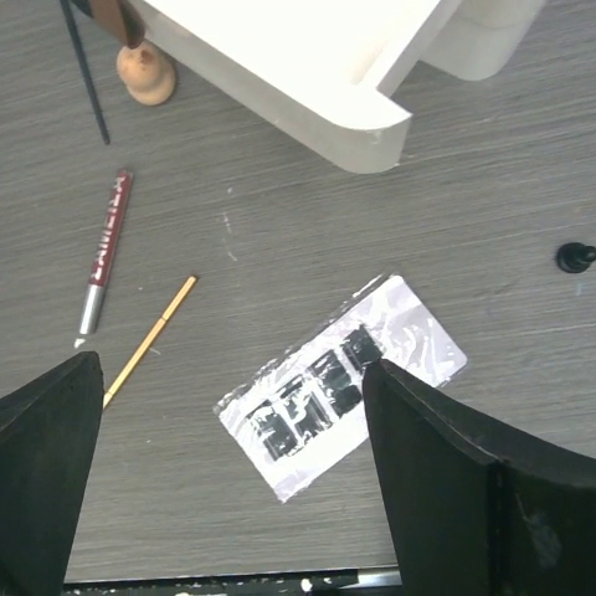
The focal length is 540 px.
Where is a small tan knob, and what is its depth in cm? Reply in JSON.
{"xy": [144, 65], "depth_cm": 37.8}
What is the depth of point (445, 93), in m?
0.38
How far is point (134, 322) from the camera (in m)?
0.42
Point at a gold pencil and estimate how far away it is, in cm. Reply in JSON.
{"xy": [191, 279], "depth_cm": 41.1}
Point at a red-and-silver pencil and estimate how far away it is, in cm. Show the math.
Location: (122, 185)
Endpoints: (85, 334), (126, 169)
Size in the image = √((126 − 85)² + (334 − 169)²) = 170 px
True size ≈ 13.3 cm
Distance from the camera = focal length × true size ÷ size in the image = 540 × 13.3 ÷ 170 = 42.2 cm
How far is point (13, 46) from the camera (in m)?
0.45
